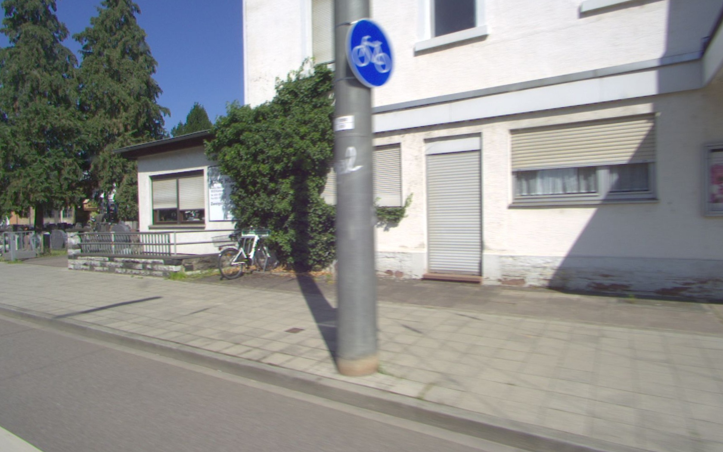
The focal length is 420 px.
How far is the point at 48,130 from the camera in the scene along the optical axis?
78.6 ft

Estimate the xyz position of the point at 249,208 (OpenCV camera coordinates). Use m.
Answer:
(-2.71, -0.40, 10.16)

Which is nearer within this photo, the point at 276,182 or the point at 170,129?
the point at 276,182

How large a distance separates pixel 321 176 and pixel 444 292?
407 centimetres

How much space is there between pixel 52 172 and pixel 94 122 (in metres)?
4.59

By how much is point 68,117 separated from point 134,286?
20799 mm

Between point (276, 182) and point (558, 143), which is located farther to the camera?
point (276, 182)

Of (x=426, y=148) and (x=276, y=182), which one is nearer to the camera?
(x=426, y=148)

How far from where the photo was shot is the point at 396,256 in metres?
8.87

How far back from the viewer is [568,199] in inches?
288

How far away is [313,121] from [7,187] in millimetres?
25268

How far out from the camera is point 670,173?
6.47 m

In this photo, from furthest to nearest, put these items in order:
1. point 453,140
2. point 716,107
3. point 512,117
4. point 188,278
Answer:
point 188,278
point 453,140
point 512,117
point 716,107

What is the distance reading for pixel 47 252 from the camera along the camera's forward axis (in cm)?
1729

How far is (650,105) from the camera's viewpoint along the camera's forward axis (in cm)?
659

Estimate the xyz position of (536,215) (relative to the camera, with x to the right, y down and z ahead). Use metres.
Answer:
(3.08, -0.19, 7.48)

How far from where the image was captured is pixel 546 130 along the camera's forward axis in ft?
24.2

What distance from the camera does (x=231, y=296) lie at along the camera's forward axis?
7668 millimetres

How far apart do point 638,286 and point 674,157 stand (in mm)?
1966

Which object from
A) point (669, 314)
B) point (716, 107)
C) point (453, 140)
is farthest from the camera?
point (453, 140)

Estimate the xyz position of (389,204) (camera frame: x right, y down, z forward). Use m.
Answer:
(0.59, -0.44, 8.95)

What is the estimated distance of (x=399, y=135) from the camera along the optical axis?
880 centimetres

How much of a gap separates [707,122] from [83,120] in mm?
30047
